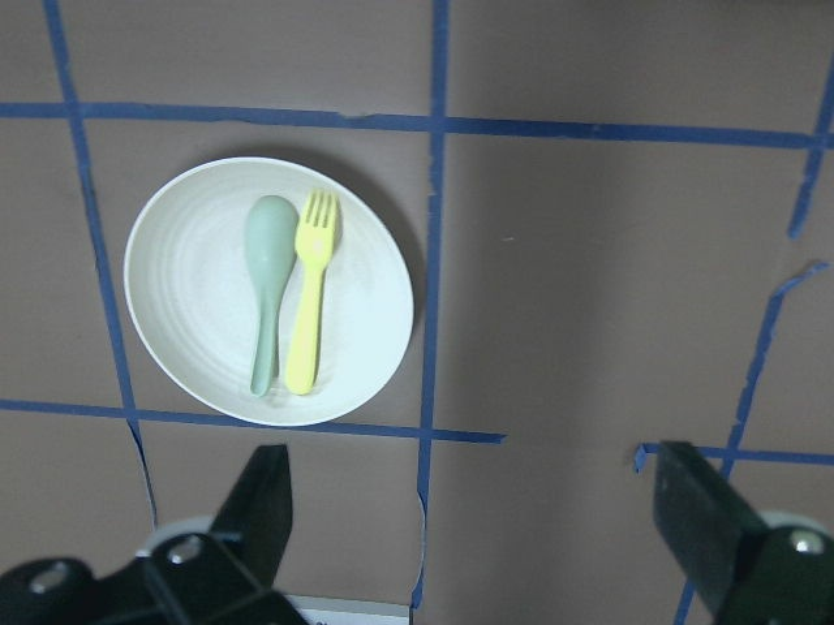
Which way should a virtual pan shift the view, right or left, so that the round off-white plate near (189, 292) drifts toward the centre? -> left
Is the strip of image to the left of the round off-white plate near (189, 292) wider than the strip to its right? -> no
